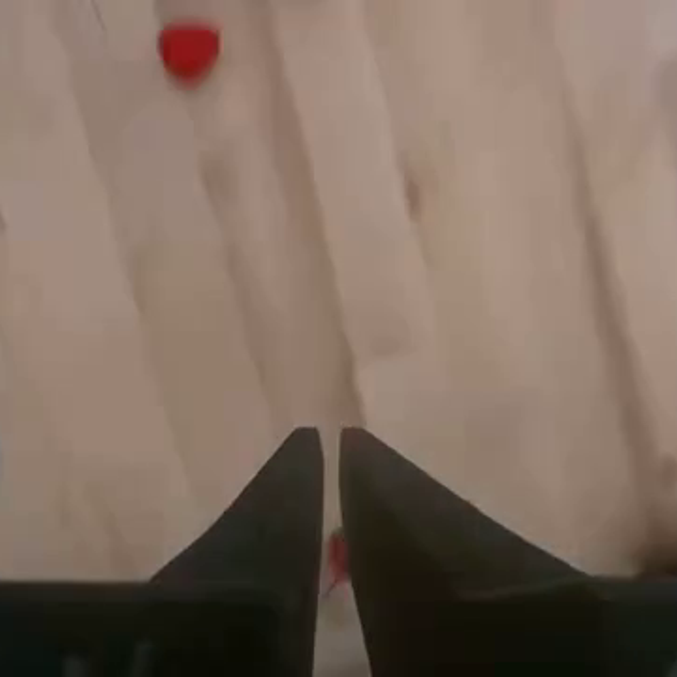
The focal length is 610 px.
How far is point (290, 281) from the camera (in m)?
0.292
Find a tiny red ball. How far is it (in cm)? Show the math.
Pixel: (187, 47)
Opposite edges: (158, 53), (219, 53)
Apparent span = 219 - 158 = 61 px
True span ≈ 2.7 cm
Distance from the camera = focal length · true span / apparent span = 610 · 2.7 / 61 = 27.0 cm
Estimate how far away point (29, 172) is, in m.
0.276
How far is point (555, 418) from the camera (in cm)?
31.6
